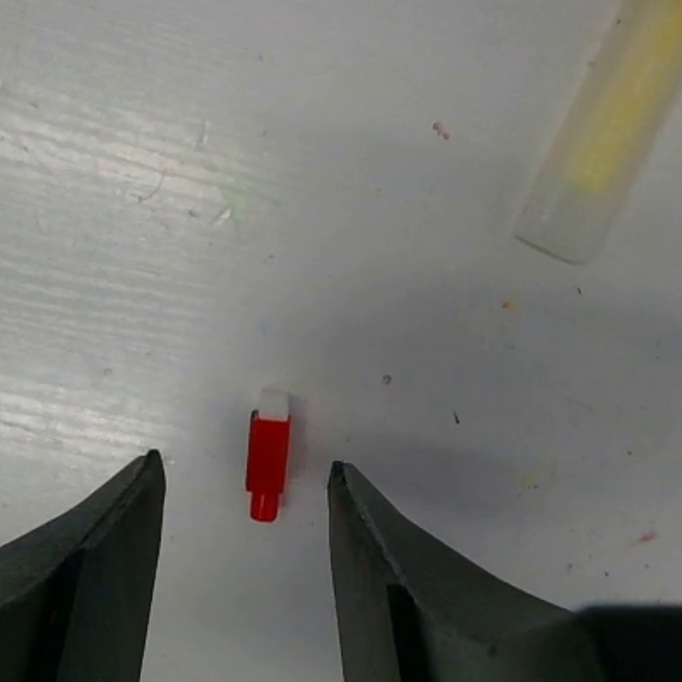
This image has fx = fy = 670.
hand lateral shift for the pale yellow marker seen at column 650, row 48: right 0.110 metres
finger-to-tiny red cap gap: 0.056 metres
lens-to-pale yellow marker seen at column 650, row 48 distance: 0.186 metres
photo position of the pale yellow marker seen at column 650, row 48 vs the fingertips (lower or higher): higher
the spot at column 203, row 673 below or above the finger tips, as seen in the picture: below
